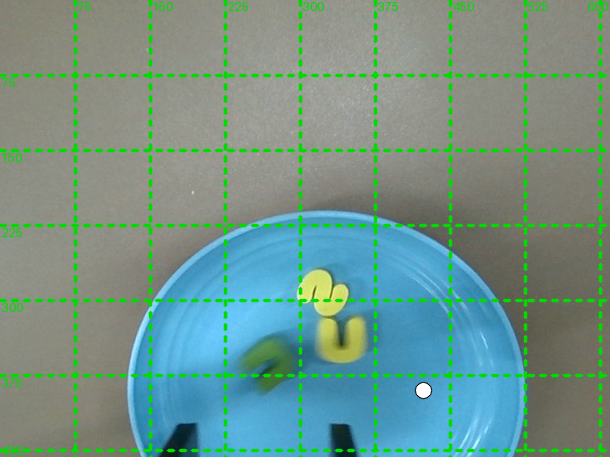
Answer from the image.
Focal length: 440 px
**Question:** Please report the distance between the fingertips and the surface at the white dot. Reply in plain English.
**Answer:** Around 10.6 centimetres, I'd say.

